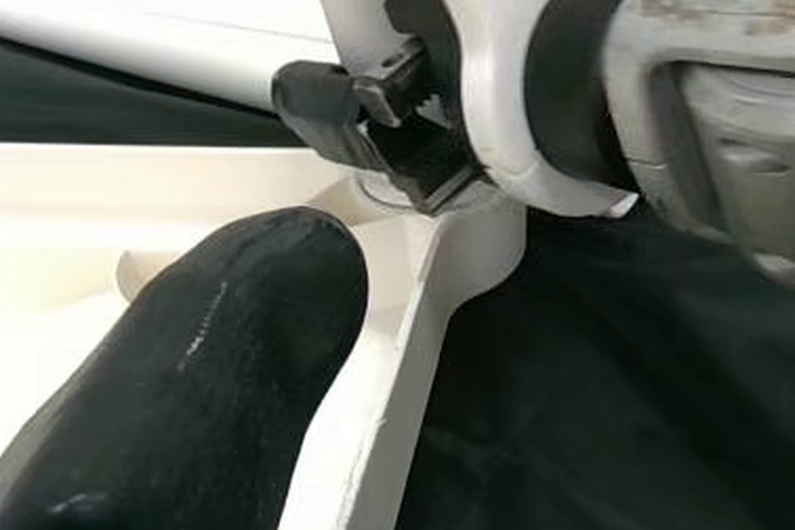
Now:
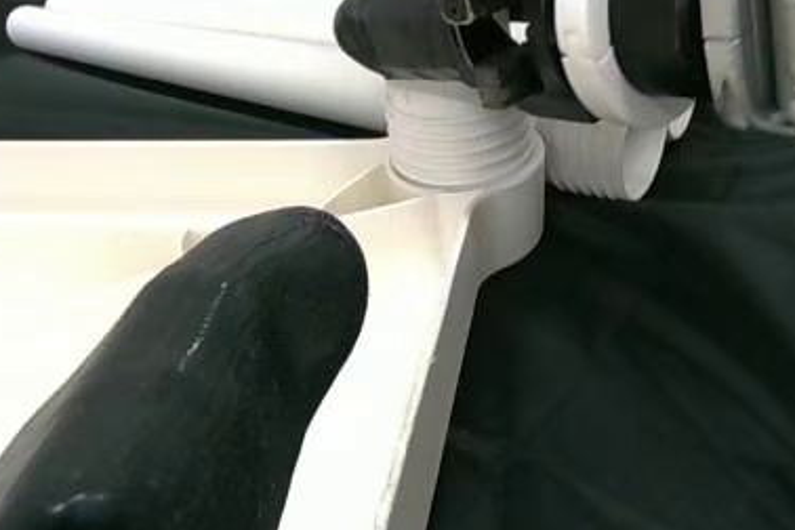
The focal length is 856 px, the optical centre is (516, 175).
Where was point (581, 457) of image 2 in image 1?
[571, 461]
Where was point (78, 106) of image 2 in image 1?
[41, 88]
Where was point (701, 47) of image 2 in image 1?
moved
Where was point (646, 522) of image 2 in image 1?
out of view
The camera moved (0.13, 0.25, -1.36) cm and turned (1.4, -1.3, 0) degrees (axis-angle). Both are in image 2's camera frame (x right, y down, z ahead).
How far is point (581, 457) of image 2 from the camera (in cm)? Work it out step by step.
Match in image 1: (571, 461)
Lens distortion: small
Corrected for the turn = (571, 461) rotated by (-1.4, 1.3, 0) degrees = (591, 485)
Disparity in y = 485 - 457 = 28 px
Pixels from centre = 485 - 175 = 310 px
Depth = (focal length × move down - pixels from centre × move ahead) / disparity = (856 × 0.25 - 310 × (-1.36)) / 28 = (214 - (-421.6)) / 28 = 635.6 / 28 = 22.7 cm
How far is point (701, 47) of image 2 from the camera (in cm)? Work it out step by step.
Match in image 1: it moved, so can't triangulate
Depth ≈ 19.4 cm
